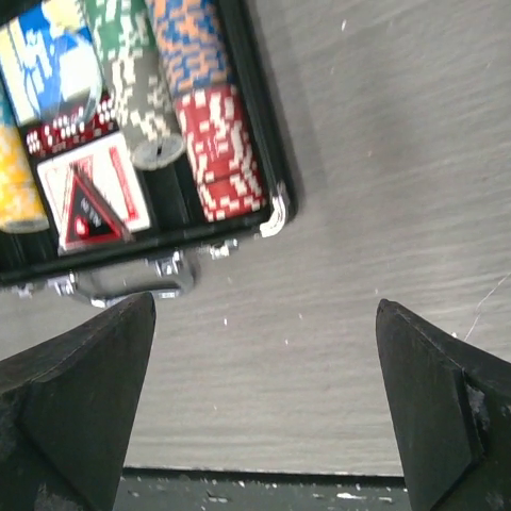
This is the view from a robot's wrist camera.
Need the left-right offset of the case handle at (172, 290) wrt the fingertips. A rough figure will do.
left by 3 in
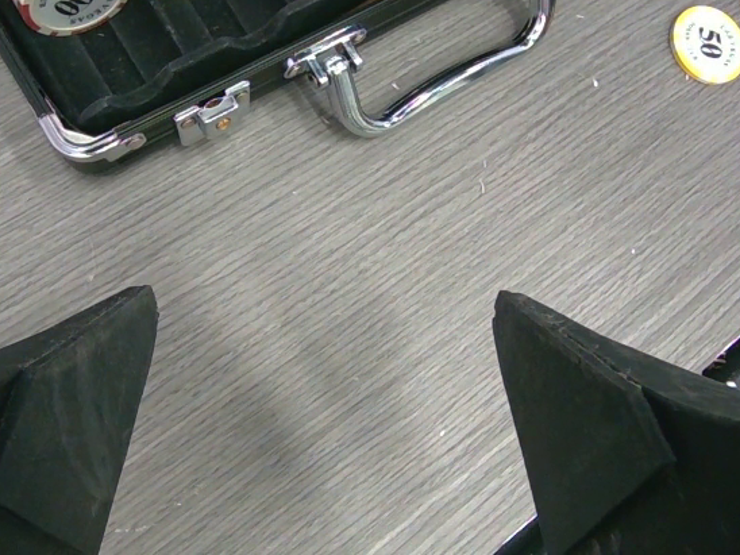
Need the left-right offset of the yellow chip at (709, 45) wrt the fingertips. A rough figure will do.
right by 7 in
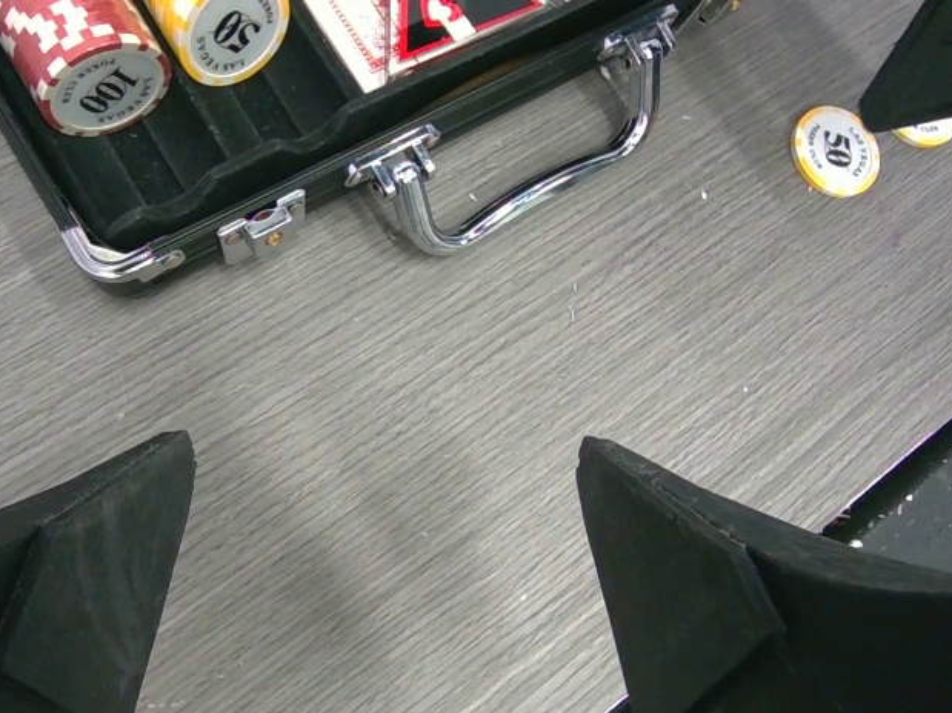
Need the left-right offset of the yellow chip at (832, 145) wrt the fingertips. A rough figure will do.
right by 7 in
